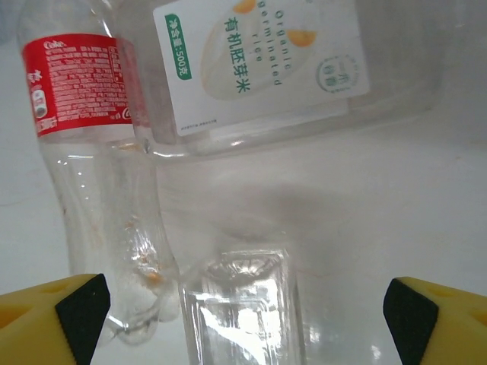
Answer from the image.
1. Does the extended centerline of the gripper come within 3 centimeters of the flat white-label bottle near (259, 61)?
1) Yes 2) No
2
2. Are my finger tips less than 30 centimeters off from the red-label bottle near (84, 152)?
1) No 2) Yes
2
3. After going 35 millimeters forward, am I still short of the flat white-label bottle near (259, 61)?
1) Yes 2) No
1
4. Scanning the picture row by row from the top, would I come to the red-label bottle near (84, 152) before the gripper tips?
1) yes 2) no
1
